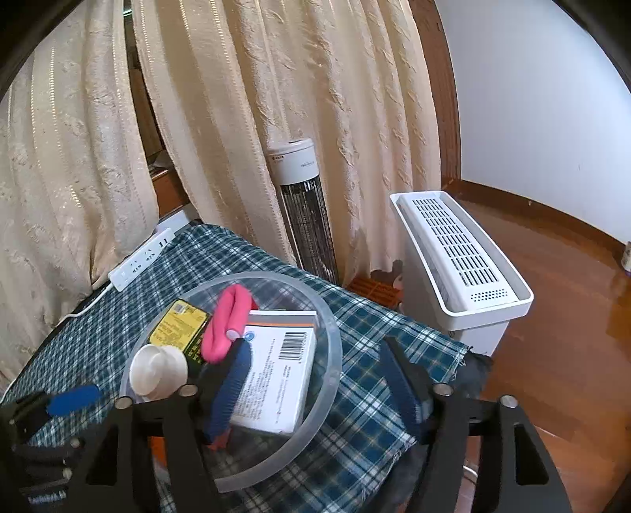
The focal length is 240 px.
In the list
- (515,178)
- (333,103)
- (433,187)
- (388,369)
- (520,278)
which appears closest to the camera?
(388,369)

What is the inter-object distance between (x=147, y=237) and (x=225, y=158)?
0.250 m

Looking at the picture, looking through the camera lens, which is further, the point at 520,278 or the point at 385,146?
the point at 385,146

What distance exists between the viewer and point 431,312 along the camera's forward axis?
1.734 feet

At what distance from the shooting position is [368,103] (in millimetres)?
733

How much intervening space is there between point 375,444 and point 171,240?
1.803 feet

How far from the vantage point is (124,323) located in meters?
0.301

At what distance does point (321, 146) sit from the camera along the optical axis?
730 millimetres

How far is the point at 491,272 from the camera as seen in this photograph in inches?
15.47

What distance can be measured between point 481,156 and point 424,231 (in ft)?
6.213

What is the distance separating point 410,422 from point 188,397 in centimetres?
7.7

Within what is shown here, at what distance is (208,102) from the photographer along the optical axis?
38.2 cm

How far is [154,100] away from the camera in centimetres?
34.5

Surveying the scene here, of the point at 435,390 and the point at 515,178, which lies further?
the point at 515,178

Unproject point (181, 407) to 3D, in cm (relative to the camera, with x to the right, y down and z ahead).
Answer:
(-4.5, 4.3, 6.3)

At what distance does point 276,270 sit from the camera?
1.025 ft

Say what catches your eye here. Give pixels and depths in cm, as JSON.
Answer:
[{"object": "white box", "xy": [276, 379], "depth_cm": 15.5}]

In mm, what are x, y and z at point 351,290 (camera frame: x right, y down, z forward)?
(164, 58, 1138)
